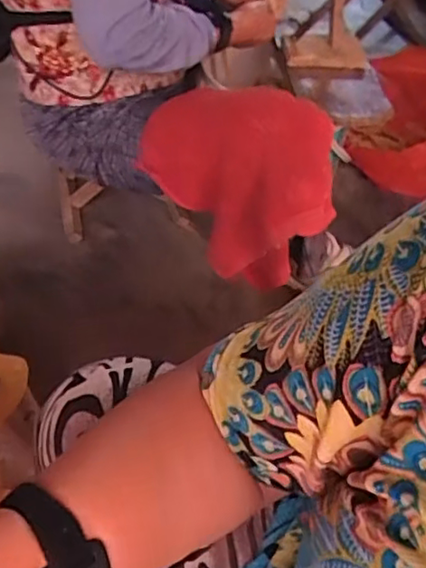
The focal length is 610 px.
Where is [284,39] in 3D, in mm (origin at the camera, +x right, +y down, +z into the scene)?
(136, -466, 1140)

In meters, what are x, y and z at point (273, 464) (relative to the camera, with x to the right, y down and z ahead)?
(0.033, 0.097, 0.331)

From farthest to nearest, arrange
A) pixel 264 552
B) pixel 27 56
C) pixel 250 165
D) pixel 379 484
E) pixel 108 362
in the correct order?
pixel 27 56 → pixel 250 165 → pixel 108 362 → pixel 264 552 → pixel 379 484

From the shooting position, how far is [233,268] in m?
0.909

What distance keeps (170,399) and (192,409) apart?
14 mm

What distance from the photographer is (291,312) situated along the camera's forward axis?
31.6cm

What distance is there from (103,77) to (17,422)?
0.515m

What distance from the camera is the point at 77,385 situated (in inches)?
17.44

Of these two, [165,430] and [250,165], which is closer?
[165,430]

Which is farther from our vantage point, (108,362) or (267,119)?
(267,119)

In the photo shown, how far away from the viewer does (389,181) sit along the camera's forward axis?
133.0 cm

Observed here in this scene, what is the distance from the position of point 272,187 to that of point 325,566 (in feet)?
1.904

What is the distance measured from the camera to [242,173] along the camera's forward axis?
31.70 inches

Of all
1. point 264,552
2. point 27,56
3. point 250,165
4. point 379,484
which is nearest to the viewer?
point 379,484

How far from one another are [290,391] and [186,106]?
591 mm

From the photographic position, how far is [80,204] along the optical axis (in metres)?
1.263

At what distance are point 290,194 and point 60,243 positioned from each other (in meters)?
0.606

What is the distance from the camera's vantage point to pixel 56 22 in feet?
2.925

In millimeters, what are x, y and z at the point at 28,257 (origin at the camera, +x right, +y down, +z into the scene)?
(-360, -53, 1200)

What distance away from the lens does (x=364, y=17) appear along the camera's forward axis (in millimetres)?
1860

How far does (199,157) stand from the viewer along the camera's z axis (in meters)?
0.808

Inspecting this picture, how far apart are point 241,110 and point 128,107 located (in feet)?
0.827

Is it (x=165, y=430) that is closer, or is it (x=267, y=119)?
(x=165, y=430)
